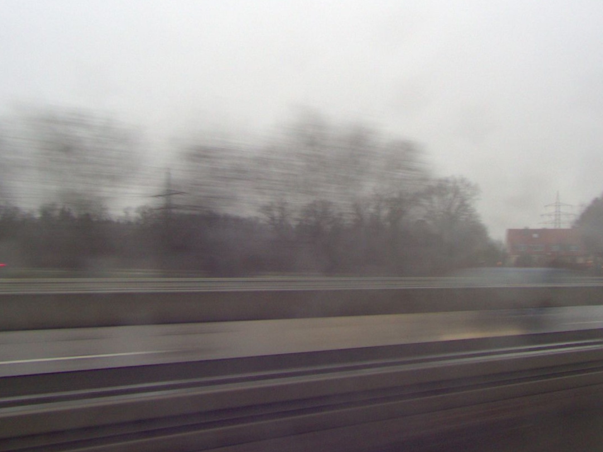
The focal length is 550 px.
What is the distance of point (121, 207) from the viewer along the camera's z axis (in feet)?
66.1

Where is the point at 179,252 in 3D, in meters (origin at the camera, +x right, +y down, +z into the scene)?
(-4.72, 0.97, 21.02)

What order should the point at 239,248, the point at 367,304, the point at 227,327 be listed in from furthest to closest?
the point at 239,248, the point at 367,304, the point at 227,327

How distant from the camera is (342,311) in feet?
11.9

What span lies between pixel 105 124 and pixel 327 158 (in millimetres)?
10758

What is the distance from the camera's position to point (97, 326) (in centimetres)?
277

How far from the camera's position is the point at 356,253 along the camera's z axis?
2618 cm

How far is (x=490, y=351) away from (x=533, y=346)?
0.74m

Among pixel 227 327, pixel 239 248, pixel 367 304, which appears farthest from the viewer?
pixel 239 248

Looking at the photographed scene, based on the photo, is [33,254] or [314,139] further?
[314,139]

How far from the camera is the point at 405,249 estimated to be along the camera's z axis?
26.7 metres

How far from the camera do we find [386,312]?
12.5 feet

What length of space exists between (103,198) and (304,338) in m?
18.3

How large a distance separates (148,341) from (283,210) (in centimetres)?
2086

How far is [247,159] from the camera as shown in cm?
2089

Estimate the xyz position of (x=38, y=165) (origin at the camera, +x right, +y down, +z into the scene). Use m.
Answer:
(-10.11, -2.24, 20.95)

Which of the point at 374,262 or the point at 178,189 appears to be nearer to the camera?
the point at 178,189

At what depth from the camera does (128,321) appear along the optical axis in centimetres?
287

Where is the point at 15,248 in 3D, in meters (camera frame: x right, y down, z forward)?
(-9.60, 0.71, 18.10)

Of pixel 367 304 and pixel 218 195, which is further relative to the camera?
pixel 218 195

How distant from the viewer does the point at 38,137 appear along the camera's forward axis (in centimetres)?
2009

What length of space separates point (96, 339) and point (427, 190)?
25.4m

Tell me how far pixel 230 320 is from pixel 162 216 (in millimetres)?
18945
